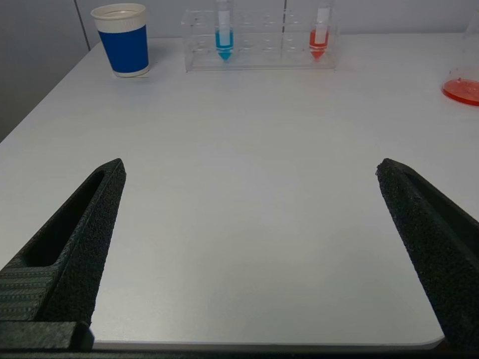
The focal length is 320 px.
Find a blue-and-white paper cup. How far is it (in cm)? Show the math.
Position in the image: (119, 18)
Edge pixels: (102, 41), (147, 38)
Apparent span = √((147 − 102)² + (41 − 38)²) = 45 px
Physical span ≈ 6.5 cm
Distance = focal length × physical span ÷ apparent span = 320 × 6.5 ÷ 45 = 46.2 cm
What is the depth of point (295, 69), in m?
0.512
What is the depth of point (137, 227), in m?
0.274
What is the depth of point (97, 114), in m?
0.423
